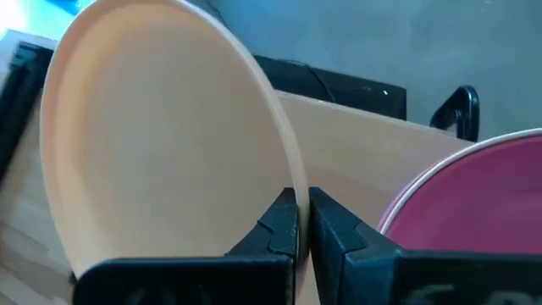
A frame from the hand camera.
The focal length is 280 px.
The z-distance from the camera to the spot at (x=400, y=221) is 16.3 centimetres.
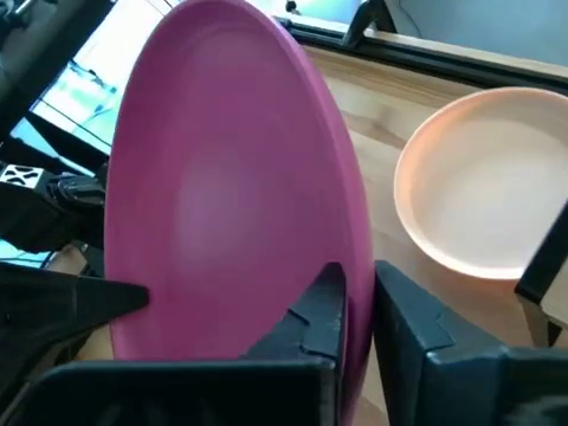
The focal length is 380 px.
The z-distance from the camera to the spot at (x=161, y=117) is 20.5 centimetres.
